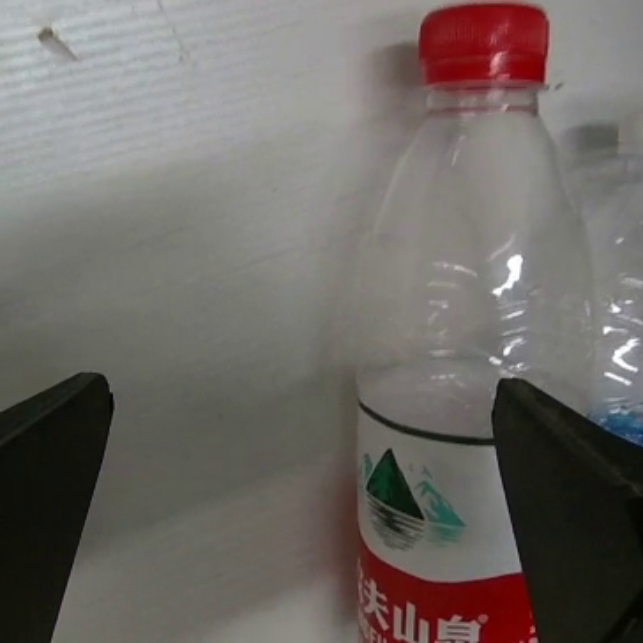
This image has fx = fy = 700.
(1) Tell me the distance between the bottle at (x=474, y=276) and the red cap at (x=490, y=41). A rough figure will do.
Solution: 2 inches
(2) Give the depth of the bottle at (x=474, y=276) relative to the camera. A rough figure will do.
Solution: 7 inches
